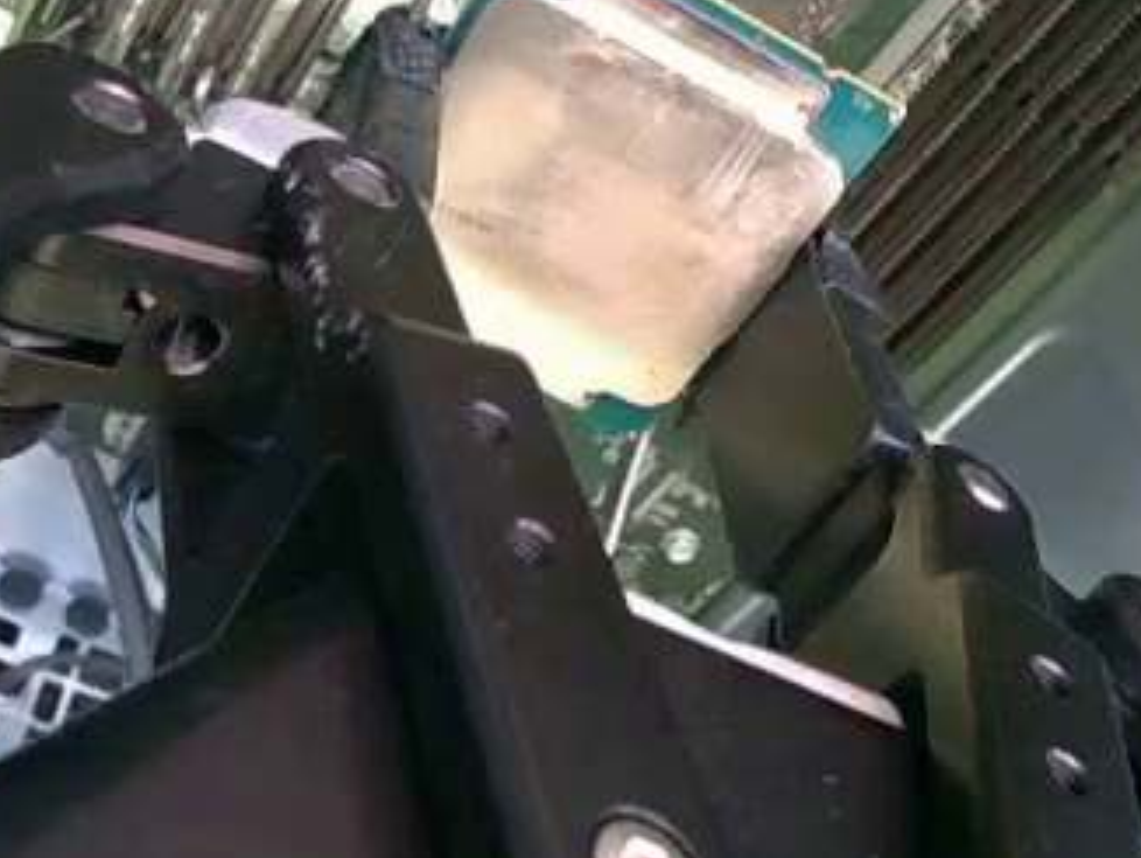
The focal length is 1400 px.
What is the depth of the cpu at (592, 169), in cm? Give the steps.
Physical size ~ 4.1 cm
Edge pixels: (443, 79), (776, 279)
Size in pixels = sqrt((776 - 443)**2 + (279 - 79)**2) = 388 px
Distance from the camera = focal length * physical size / size in pixels = 1400 * 4.1 / 388 = 14.8 cm
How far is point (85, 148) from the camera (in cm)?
9.8
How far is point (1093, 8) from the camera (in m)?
0.219
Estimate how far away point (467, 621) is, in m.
0.071
